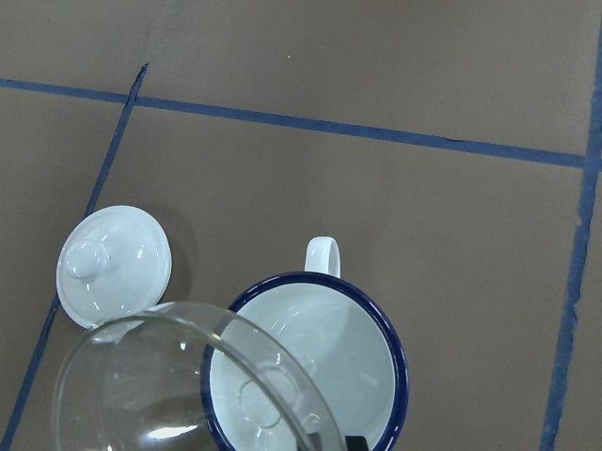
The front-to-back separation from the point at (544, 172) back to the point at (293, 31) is three inches.
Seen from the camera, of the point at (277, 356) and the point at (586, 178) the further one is the point at (586, 178).
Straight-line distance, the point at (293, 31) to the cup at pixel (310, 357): twelve inches.
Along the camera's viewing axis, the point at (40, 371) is fifteen inches out.
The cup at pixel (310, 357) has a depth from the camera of nine inches.
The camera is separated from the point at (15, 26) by nineteen inches.
